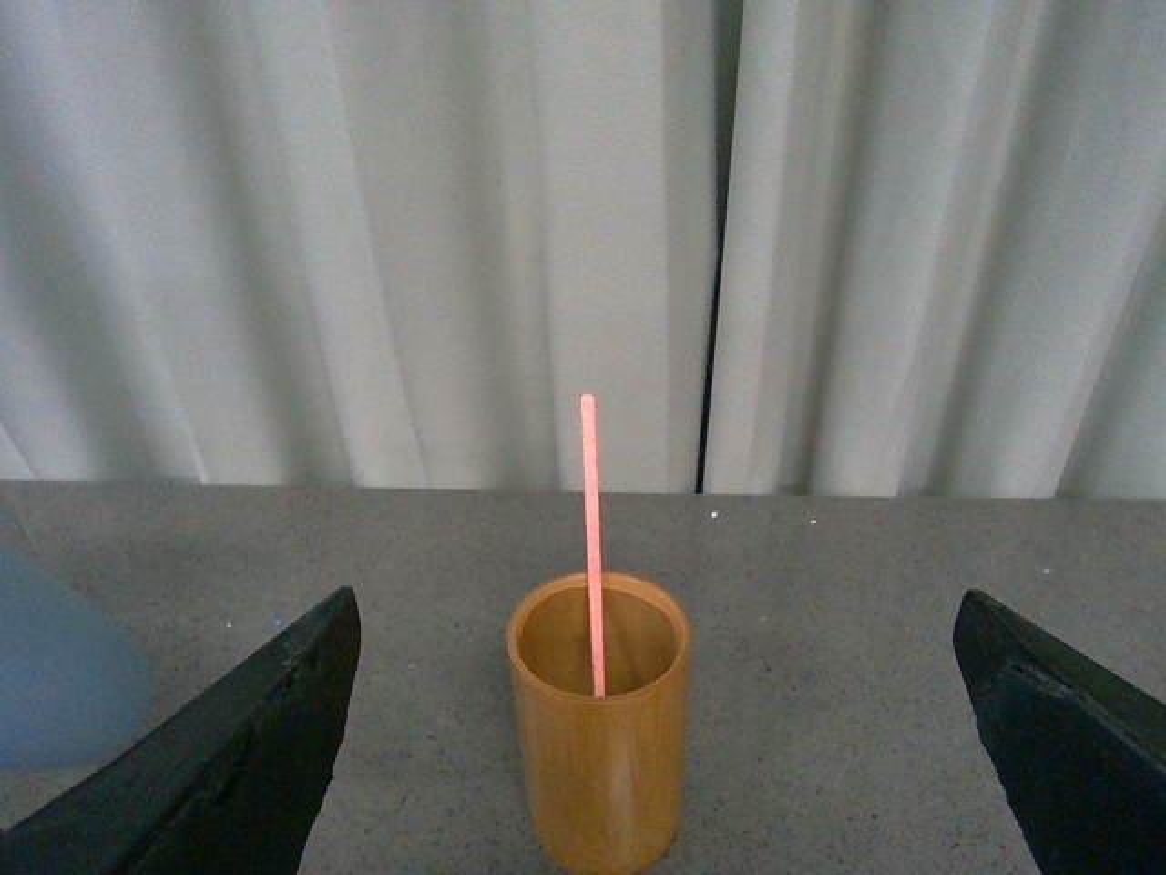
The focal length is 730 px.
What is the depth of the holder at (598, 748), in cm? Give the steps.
Real size: about 7.4 cm
Opposite edges: (518, 723), (685, 723)
Size in pixels = 685 - 518 = 167 px
Depth = focal length * real size / size in pixels = 730 * 7.4 / 167 = 32.3 cm
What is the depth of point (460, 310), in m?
0.574
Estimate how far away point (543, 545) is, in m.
0.581
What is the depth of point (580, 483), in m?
0.652
